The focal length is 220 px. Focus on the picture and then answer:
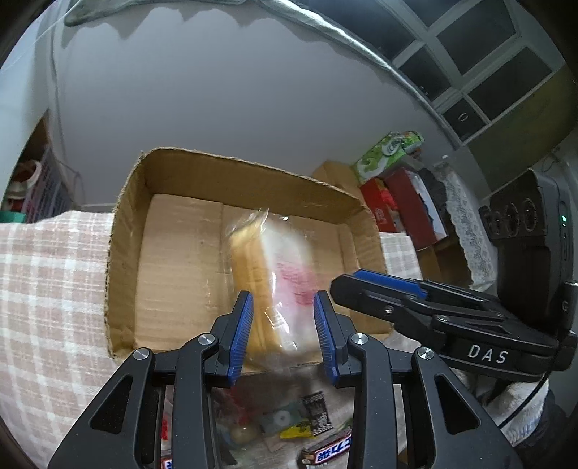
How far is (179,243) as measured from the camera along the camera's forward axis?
0.194 meters

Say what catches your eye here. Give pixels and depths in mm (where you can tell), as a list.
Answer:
- open cardboard box (122, 231): 132 mm
- green tissue pack (386, 151): 742 mm
- checked cloth (43, 288)

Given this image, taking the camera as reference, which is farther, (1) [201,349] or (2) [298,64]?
(2) [298,64]

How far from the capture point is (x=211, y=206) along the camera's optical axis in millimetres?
224

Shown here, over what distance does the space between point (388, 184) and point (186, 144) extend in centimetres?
73.7

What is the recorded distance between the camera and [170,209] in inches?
7.88

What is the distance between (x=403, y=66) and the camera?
1037 millimetres

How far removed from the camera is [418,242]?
28.25 inches

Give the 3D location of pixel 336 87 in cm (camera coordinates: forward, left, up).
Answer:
(50.0, -14.3, 42.2)

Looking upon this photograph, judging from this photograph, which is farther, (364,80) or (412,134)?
(412,134)

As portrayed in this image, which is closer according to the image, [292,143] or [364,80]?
[364,80]

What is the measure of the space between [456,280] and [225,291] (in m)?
1.639

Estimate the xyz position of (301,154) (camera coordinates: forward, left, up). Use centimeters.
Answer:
(76.0, -5.8, 30.8)

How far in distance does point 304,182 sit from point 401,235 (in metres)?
0.284

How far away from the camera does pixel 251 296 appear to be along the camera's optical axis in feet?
0.387

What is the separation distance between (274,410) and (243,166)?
241 mm

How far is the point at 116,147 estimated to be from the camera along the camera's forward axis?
1.578 ft

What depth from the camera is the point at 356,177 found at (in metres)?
0.875
